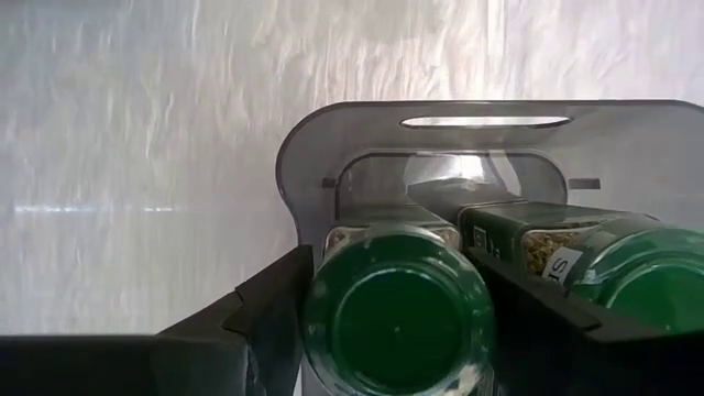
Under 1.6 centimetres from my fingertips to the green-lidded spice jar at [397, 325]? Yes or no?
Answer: no
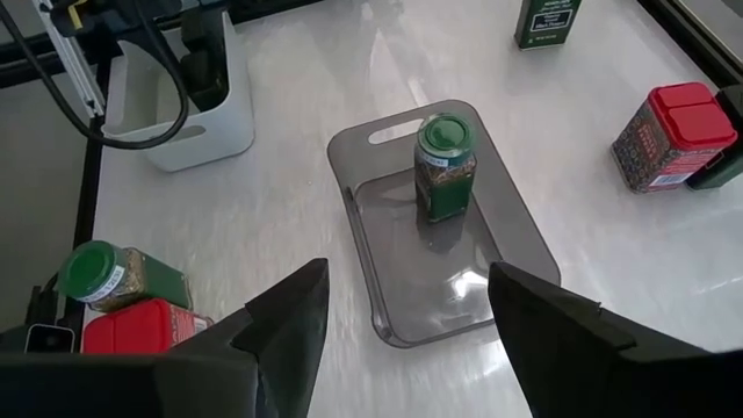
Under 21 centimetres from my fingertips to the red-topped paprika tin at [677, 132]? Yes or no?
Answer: no
